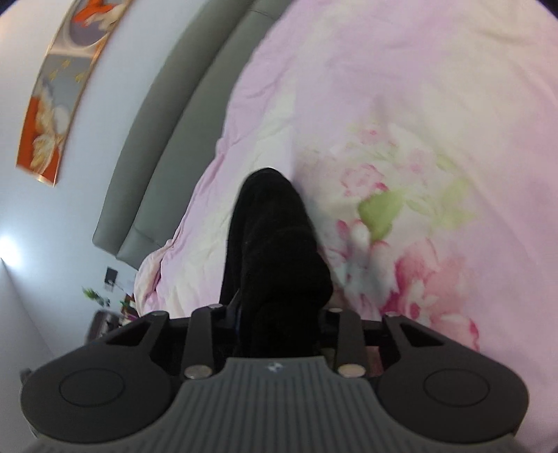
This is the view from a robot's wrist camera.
1. Tell me if the surface at (100, 310) is nearer to the camera than 400 centimetres.
yes
2. I'm wondering how far the surface at (187, 122) is from the surface at (165, 270). Tell me briefly.
~69.5 centimetres
3. Looking at this photo, is the surface at (361, 158) or the surface at (187, 122) farther from where the picture was taken? Tell me briefly.
The more distant is the surface at (187, 122).
4. Relative to the camera, is the surface at (442, 53) farther off than the surface at (151, 191)?
no
5. Determine the distance from the surface at (100, 310) to the surface at (361, 158). Tell me briefly.
248.1 centimetres or so.
